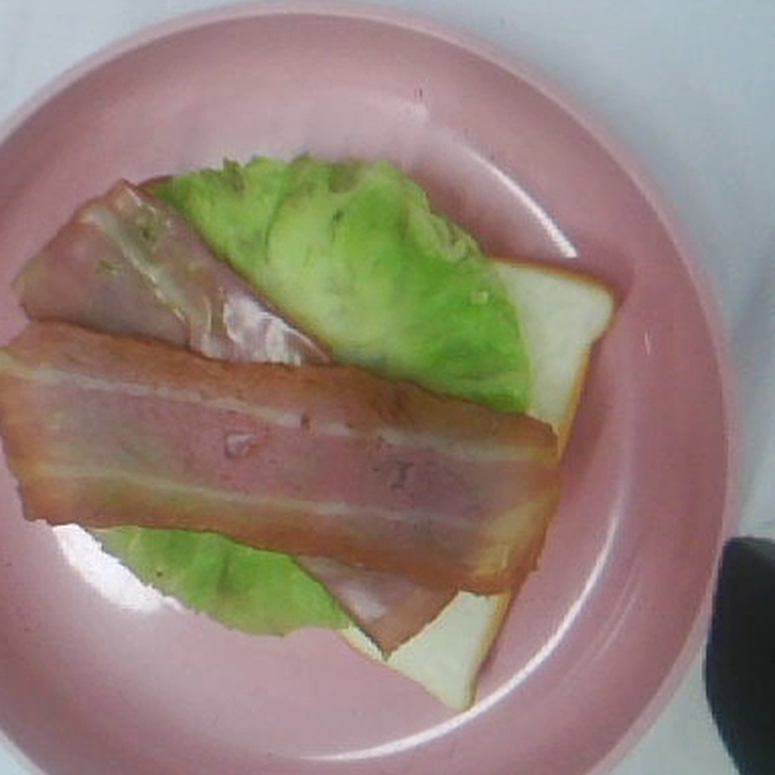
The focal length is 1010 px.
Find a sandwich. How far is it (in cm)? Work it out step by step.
Position in the image: (274, 378)
Opposite edges: (15, 287), (558, 486)
Apparent size = √((558 − 15)² + (486 − 287)²) = 578 px
Physical size ≈ 13.3 cm
Distance = focal length × physical size / apparent size = 1010 × 13.3 / 578 = 23.2 cm
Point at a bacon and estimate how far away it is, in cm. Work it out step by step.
Position in the image: (351, 465)
Opposite edges: (252, 544), (282, 366)
Apparent size = √((282 − 252)² + (544 − 366)²) = 181 px
Physical size ≈ 4.2 cm
Distance = focal length × physical size / apparent size = 1010 × 4.2 / 181 = 23.4 cm
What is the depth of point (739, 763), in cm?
11.4
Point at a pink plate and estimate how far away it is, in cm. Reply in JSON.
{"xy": [248, 753], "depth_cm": 27.3}
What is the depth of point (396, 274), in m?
0.231
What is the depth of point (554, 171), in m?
0.244
